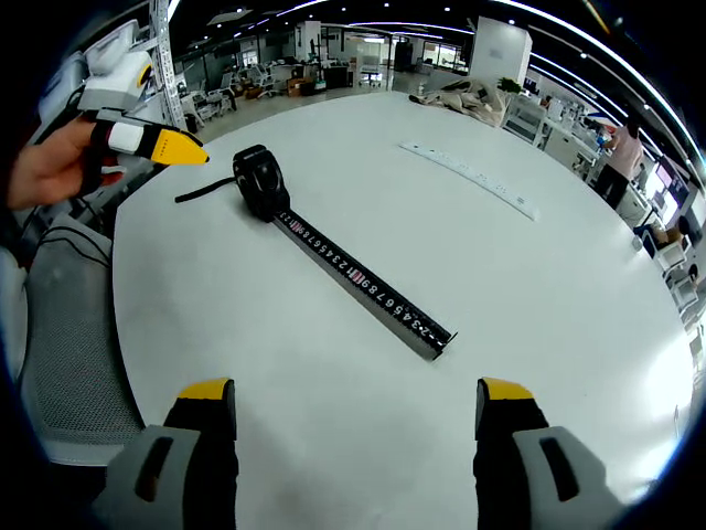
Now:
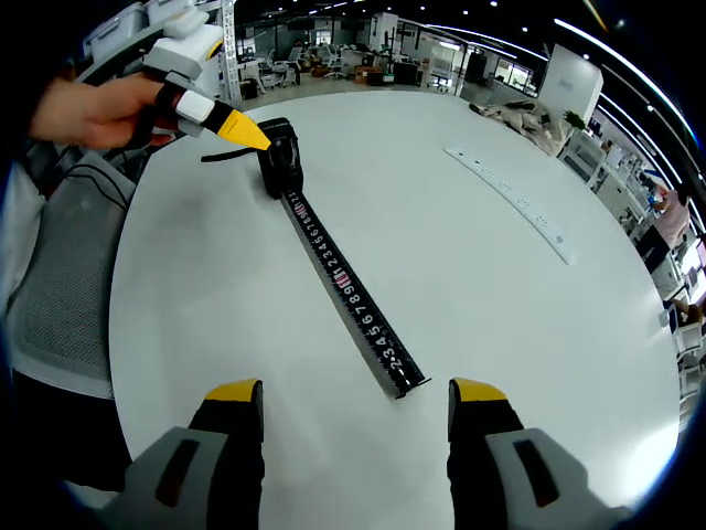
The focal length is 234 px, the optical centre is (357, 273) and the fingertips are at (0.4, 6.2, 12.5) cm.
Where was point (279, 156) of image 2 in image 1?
[266, 181]
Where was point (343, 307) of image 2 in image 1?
[367, 299]
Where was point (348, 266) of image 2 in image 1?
[358, 264]
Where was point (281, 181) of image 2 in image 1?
[271, 205]
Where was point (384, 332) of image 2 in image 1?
[407, 309]
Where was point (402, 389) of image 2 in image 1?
[437, 349]
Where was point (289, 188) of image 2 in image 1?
[279, 209]
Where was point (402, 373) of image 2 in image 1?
[432, 337]
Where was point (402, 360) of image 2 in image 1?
[428, 326]
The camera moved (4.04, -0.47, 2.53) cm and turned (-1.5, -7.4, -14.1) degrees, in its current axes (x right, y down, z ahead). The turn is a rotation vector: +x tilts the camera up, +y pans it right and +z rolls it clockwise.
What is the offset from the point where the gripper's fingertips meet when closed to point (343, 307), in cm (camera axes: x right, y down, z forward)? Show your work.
In image 1: (367, 299)
Lens distortion: small
Without the rotation = (367, 299) rotated by (1.5, 7.4, 14.1) degrees = (391, 299)
Parallax in x = 391 - 343 = 48 px
Pixels from centre = 391 - 357 = 34 px
Depth = (focal length * move right - pixels from centre * move ahead) / parallax = (234 * 4.04 - 34 * 2.53) / 48 = (945.36 - 86.02) / 48 = 859.34 / 48 = 17.9 cm
Right of the camera = (x - centre x) * depth / focal length = (343 - 357) * 17.9 / 234 = -1.1 cm
Down from the camera = (y - centre y) * depth / focal length = (307 - 273) * 17.9 / 234 = 2.6 cm
From the fingertips = (right, down, depth) - fingertips = (-1.1, 2.6, 17.9) - (0.4, 6.2, 12.5) = (-1.5, -3.6, 5.4) cm
If I closed now, would that point be between the fingertips? no
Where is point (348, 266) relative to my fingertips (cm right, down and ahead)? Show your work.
In image 1: (358, 264)
Lens distortion: small
Without the rotation = (358, 264) rotated by (1.5, 7.4, 14.1) degrees = (391, 262)
Parallax in x = 391 - 348 = 43 px
Pixels from centre = 391 - 357 = 34 px
Depth = (focal length * move right - pixels from centre * move ahead) / parallax = (234 * 4.04 - 34 * 2.53) / 43 = (945.36 - 86.02) / 43 = 859.34 / 43 = 20.0 cm
Right of the camera = (x - centre x) * depth / focal length = (348 - 357) * 20.0 / 234 = -0.8 cm
Down from the camera = (y - centre y) * depth / focal length = (266 - 273) * 20.0 / 234 = -0.6 cm
From the fingertips = (right, down, depth) - fingertips = (-0.8, -0.6, 20.0) - (0.4, 6.2, 12.5) = (-1.2, -6.8, 7.5) cm
If I closed now, would that point be between the fingertips? no
